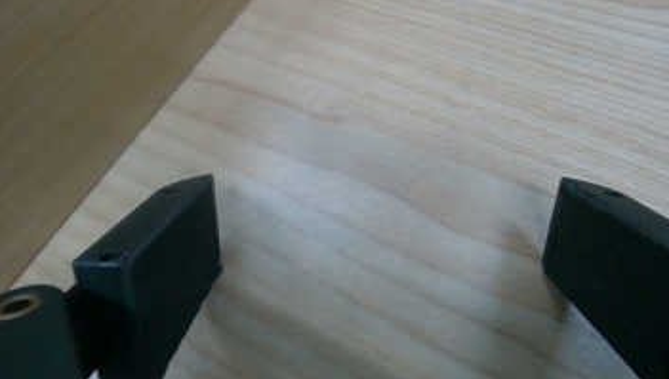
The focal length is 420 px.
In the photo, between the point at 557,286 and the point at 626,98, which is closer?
the point at 557,286

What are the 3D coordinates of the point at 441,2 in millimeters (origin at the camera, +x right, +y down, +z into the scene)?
(37, -65, 142)

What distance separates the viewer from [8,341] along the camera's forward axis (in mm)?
50

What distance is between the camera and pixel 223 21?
0.135m

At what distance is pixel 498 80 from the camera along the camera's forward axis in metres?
0.126

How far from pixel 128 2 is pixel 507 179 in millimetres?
106

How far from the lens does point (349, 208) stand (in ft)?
0.354

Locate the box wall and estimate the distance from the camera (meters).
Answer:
(60,77), 0.092 meters

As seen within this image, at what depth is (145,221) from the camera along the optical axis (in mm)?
70

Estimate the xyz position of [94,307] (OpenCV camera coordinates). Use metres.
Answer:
(-0.035, 0.017, 0.061)

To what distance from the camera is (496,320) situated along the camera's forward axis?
0.095 m

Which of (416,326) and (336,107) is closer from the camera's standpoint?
(416,326)

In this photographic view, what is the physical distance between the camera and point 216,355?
3.65 inches

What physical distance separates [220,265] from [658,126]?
0.128 m

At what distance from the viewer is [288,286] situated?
99 millimetres

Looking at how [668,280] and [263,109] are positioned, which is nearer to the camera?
[668,280]

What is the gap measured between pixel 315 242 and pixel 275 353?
0.027 metres
